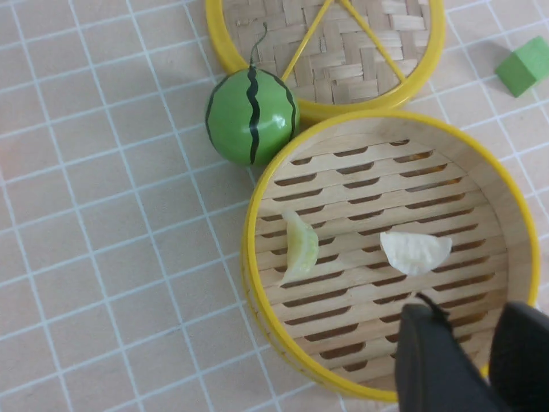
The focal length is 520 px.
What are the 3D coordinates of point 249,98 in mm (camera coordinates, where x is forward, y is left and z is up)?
(373, 18, 77)

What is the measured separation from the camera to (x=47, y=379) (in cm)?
38.0

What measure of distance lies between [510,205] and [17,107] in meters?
0.41

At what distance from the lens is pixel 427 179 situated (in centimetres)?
42.2

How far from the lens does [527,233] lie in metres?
0.39

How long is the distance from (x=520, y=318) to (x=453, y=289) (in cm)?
31.1

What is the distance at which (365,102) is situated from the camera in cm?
44.1

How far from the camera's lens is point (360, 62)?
45.5cm

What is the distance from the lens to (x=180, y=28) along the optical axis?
471 millimetres

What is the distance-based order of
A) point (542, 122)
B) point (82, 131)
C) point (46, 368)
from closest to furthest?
point (46, 368), point (82, 131), point (542, 122)

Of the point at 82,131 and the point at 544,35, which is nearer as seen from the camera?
the point at 82,131

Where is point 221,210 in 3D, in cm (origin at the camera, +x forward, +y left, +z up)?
(43.2, 4.5, -0.4)

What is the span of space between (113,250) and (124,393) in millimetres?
109

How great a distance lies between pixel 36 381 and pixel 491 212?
375 millimetres

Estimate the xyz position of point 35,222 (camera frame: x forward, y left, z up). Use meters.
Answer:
(0.408, 0.189, -0.013)

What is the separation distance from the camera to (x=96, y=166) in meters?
0.43

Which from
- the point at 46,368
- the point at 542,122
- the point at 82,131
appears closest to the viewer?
the point at 46,368

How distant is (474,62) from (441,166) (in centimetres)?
14.9

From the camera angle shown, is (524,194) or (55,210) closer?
(55,210)

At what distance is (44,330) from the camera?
38.9 centimetres

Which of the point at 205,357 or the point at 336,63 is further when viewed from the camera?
the point at 336,63

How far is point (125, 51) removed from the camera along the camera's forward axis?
458 mm
